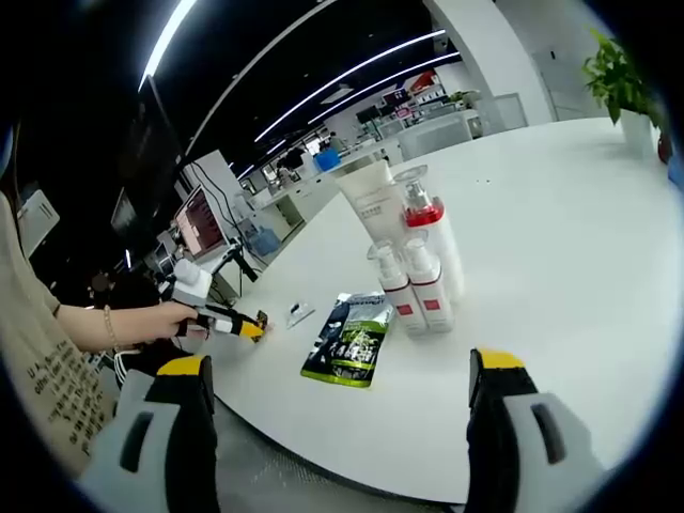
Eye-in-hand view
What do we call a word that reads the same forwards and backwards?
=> A word that reads the same forwards and backwards is called a palindrome.
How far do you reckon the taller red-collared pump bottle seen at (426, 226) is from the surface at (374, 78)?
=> 227.2 inches
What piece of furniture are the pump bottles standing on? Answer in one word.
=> Table
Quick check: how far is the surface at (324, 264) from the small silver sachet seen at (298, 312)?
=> 6.0 inches
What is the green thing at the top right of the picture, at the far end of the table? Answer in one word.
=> Plant
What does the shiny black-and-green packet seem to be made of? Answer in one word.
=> Plastic
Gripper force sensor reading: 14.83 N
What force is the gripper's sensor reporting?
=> 14.83 N
